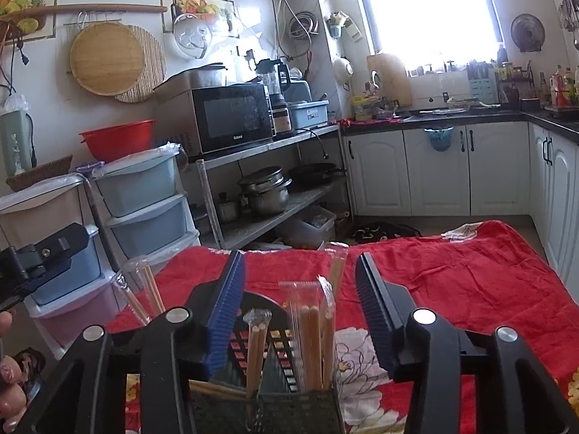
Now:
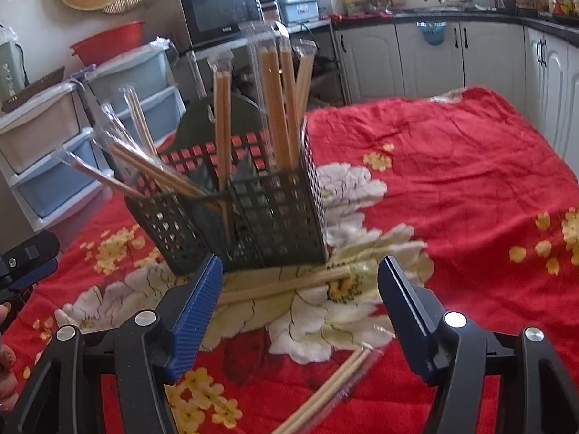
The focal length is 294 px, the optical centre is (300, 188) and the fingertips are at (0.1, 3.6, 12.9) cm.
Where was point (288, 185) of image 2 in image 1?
[316, 399]
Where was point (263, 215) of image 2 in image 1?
[288, 416]
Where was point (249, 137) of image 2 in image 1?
[273, 334]
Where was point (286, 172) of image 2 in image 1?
[316, 392]
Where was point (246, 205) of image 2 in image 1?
[272, 409]
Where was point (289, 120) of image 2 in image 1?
[324, 362]
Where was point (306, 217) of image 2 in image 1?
[330, 418]
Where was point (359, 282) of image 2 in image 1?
out of view
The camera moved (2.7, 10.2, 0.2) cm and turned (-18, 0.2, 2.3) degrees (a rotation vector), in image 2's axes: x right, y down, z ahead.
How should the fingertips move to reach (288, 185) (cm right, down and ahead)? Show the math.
Match in image 1: (316, 399)
Lens distortion: too large to triangulate
Estimated depth ≈ 22.4 cm
Right of the camera = (x − centre x) × depth ÷ focal length = (288 − 300) × 22.4 ÷ 294 = -0.9 cm
Down from the camera = (y − centre y) × depth ÷ focal length = (185 − 188) × 22.4 ÷ 294 = -0.2 cm
From the fingertips = (right, down, depth) − fingertips = (-0.9, -0.2, 22.4) − (0.1, 3.6, 12.9) = (-1.0, -3.8, 9.5) cm
Between the fingers? no
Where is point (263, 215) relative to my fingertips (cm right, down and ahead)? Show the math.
Match in image 1: (288, 416)
Lens distortion: too large to triangulate
Estimated depth ≈ 24.2 cm
Right of the camera = (x − centre x) × depth ÷ focal length = (263 − 300) × 24.2 ÷ 294 = -3.0 cm
Down from the camera = (y − centre y) × depth ÷ focal length = (215 − 188) × 24.2 ÷ 294 = 2.2 cm
From the fingertips = (right, down, depth) − fingertips = (-3.0, 2.2, 24.2) − (0.1, 3.6, 12.9) = (-3.1, -1.4, 11.3) cm
Between the fingers? no
